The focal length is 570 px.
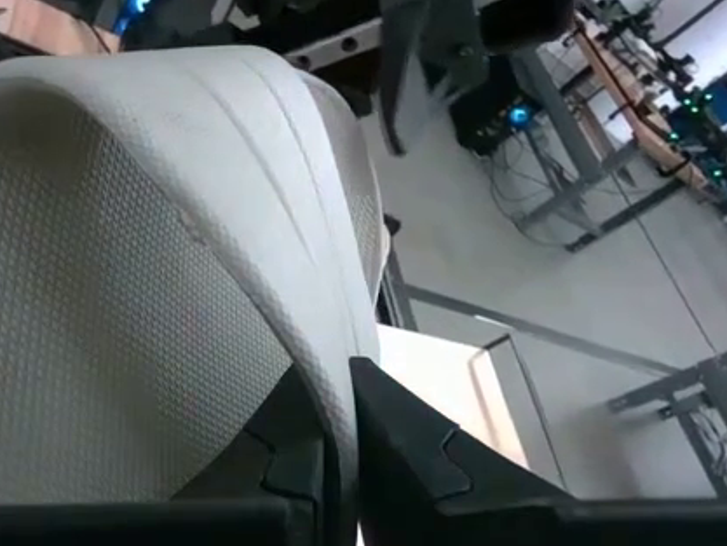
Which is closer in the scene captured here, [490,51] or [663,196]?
[490,51]

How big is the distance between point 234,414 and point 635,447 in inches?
130.07

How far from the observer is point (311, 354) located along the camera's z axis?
0.084 metres

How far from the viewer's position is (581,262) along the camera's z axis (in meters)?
3.942

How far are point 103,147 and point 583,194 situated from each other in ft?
12.506

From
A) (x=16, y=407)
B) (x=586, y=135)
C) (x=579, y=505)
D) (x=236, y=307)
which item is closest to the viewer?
(x=579, y=505)

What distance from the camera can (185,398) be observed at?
133 mm

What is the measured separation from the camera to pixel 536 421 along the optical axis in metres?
2.513

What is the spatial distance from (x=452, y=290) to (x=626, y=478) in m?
1.194

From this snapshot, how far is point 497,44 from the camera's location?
24.2 centimetres

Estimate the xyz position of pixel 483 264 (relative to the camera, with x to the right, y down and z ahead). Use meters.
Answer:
(0.613, -0.044, 3.060)

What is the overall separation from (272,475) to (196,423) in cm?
7.8

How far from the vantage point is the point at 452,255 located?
2901 millimetres

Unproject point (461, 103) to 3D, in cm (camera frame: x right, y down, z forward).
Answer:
(62.8, -111.0, 386.2)

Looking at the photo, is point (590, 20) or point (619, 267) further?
point (619, 267)

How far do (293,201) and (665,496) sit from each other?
3.376 metres

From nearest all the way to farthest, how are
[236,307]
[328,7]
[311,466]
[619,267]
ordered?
1. [311,466]
2. [236,307]
3. [328,7]
4. [619,267]

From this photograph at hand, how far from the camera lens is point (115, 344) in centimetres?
12.7

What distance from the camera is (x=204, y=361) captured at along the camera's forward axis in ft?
0.444

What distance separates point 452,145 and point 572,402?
170.3cm

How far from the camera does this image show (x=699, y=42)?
13.074 feet

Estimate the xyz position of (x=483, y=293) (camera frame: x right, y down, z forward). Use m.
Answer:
(0.580, 0.104, 2.893)
